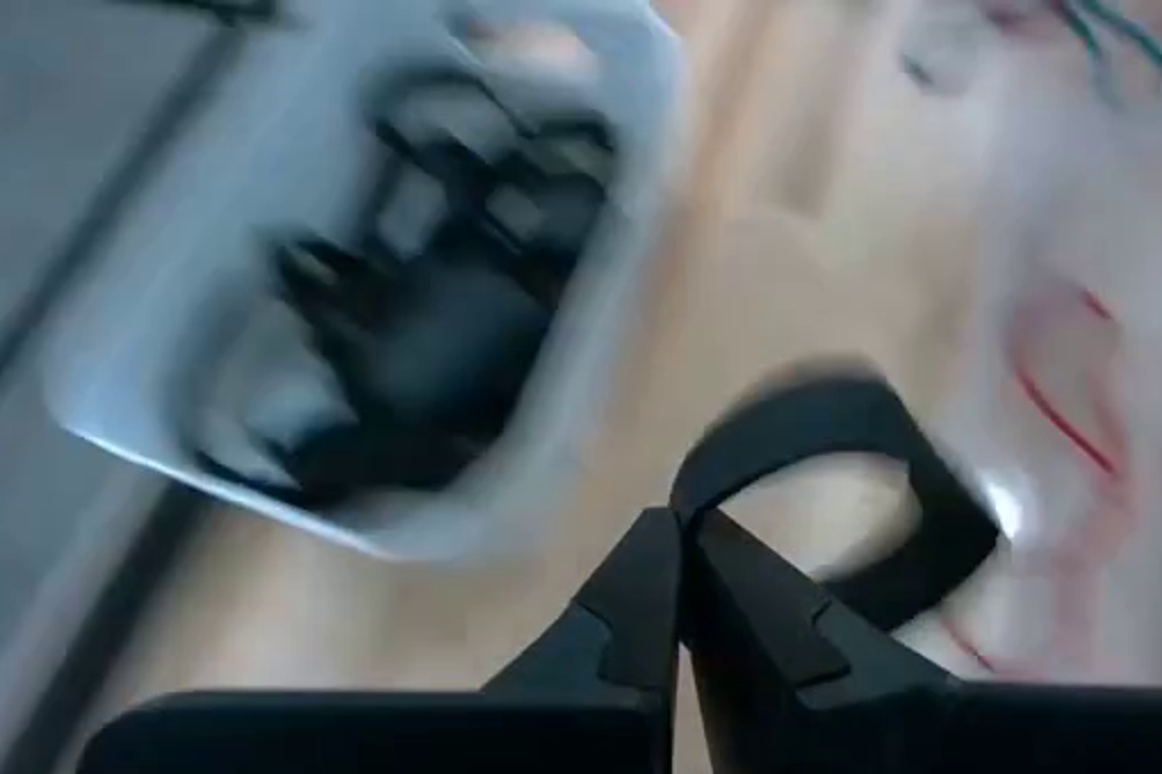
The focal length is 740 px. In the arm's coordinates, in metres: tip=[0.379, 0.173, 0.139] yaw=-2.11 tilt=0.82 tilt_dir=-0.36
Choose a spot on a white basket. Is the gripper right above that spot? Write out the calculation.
White basket: pixel (260, 174)
Spot straight below the gripper: (737, 667)
Gap right in the image ≈ -0.154 m
Gap up in the image ≈ 0.163 m
Image right, in the arm's axes = (cos(yaw), sin(yaw)) = (cos(-2.11), sin(-2.11)) = (-0.513, -0.858)
Image up, in the arm's axes = (-sin(yaw), cos(yaw)) = (0.858, -0.513)
Move = gap right * image right + gap up * image up = -0.154 * (-0.513, -0.858) + 0.163 * (0.858, -0.513) = (0.219, 0.049) m
Goal = tip + move = (0.379, 0.173) + (0.219, 0.049) = (0.598, 0.222) m
Distance to move = sqrt(0.219^2 + 0.049^2) = 0.224 m
Lined up (within 0.02 m)? 0.224 >= 0.02, so no
